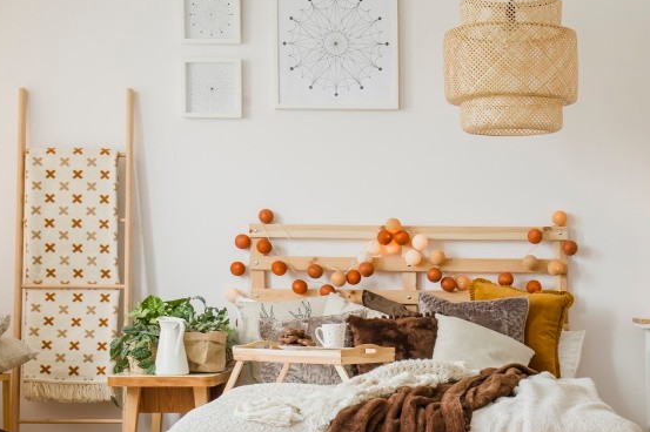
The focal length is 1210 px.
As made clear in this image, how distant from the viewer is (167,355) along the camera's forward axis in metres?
5.16

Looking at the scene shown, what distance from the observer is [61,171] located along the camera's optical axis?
234 inches

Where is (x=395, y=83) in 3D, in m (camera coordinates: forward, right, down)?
(5.89, 0.34, -0.63)

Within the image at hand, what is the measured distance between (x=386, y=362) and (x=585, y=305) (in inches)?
52.4

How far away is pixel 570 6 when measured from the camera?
590 cm

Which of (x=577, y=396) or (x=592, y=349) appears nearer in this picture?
(x=577, y=396)

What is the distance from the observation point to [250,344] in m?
5.29

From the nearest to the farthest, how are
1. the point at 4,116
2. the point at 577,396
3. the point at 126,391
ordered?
1. the point at 577,396
2. the point at 126,391
3. the point at 4,116

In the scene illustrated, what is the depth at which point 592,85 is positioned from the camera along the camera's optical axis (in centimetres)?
587

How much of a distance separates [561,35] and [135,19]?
7.27 ft

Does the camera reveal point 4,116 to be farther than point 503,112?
Yes

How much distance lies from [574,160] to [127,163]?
2143 mm

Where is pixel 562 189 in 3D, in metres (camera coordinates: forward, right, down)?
(5.82, 1.15, -0.13)

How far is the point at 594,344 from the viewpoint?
575cm

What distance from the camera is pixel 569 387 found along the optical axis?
14.8 feet

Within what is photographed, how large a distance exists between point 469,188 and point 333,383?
1.38 m

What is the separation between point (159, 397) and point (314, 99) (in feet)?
5.33

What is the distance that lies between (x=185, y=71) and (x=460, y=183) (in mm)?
1433

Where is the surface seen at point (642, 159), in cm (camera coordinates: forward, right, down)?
(581, 154, -28)

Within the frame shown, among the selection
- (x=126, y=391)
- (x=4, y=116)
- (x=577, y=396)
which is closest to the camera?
(x=577, y=396)

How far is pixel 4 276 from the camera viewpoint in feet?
19.7

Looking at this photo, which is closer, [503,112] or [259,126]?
[503,112]

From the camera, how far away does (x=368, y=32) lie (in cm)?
592
